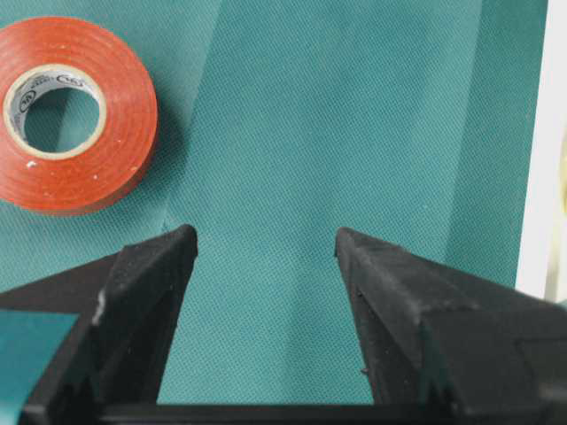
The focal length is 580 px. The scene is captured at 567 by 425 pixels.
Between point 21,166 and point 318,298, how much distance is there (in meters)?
0.125

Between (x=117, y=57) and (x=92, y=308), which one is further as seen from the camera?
(x=117, y=57)

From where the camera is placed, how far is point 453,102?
259mm

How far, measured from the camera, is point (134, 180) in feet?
0.723

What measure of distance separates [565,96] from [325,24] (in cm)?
11.6

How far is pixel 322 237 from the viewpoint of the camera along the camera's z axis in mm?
242

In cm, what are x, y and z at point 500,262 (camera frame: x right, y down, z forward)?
(9.6, 1.8, 25.2)

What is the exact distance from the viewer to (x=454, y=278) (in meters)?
0.107

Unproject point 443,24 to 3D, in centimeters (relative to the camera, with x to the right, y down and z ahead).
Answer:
(7.5, -9.0, 26.3)

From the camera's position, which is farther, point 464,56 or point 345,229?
point 464,56

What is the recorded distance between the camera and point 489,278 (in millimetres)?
250

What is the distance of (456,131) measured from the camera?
0.257m

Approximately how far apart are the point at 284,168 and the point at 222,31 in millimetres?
65

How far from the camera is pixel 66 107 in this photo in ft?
0.760

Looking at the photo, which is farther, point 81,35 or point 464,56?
point 464,56

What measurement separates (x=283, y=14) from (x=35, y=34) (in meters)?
0.102

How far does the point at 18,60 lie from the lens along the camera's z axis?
21.2cm

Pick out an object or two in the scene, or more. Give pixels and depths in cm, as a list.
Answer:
- red-orange roll (76, 115): 23.2 cm
